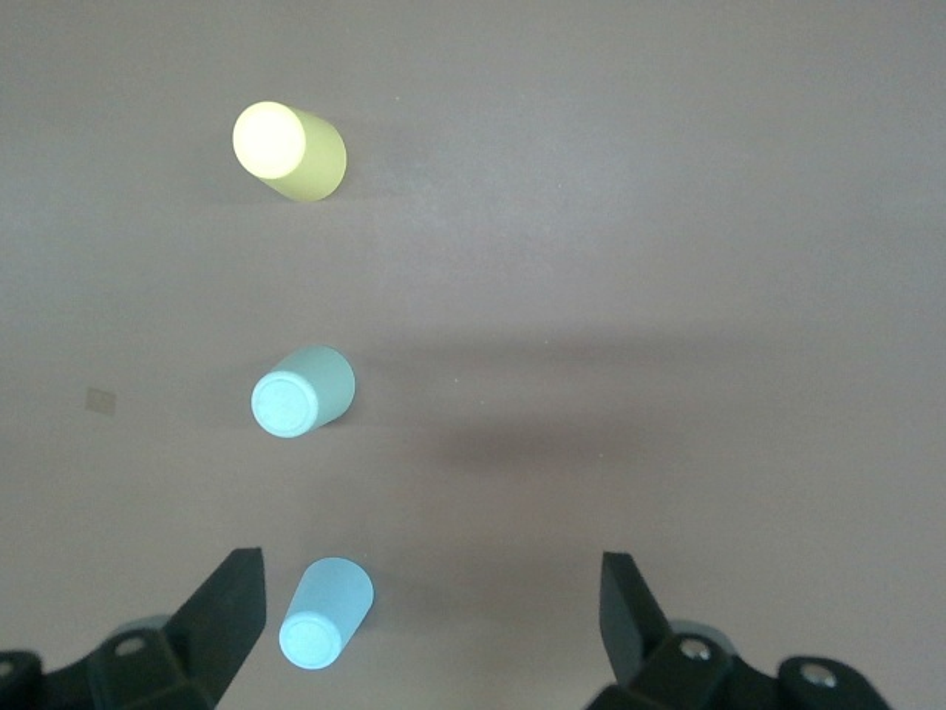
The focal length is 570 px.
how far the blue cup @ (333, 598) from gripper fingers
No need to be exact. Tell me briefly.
About 42 cm.

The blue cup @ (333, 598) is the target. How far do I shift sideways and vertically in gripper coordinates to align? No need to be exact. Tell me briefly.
The gripper should go 12 cm left and 20 cm down.

